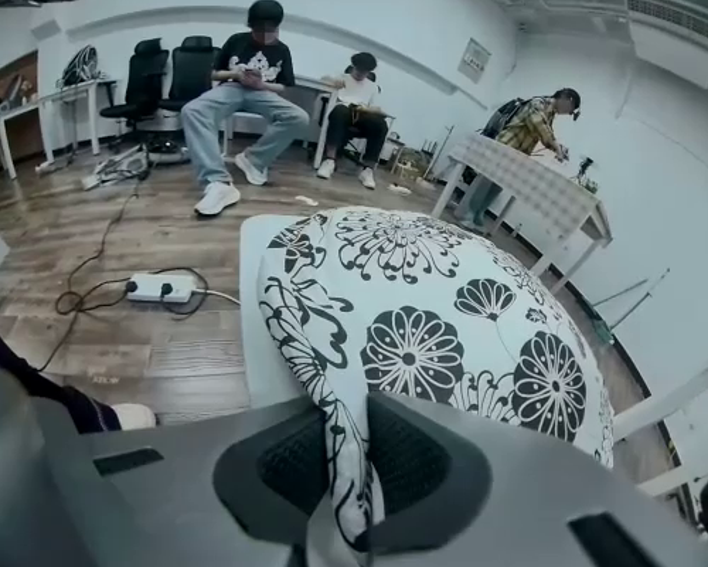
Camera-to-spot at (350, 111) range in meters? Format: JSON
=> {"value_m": 1.62}
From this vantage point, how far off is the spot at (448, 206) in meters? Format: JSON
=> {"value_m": 2.26}
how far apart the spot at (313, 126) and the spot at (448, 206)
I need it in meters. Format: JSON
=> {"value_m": 1.91}
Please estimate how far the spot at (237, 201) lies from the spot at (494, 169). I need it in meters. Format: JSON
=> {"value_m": 1.57}
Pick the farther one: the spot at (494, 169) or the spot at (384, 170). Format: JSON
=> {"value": "spot at (384, 170)"}
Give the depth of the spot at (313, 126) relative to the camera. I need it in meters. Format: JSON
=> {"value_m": 2.27}
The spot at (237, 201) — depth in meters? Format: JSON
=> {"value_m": 1.05}
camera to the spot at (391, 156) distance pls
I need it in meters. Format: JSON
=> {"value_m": 2.78}
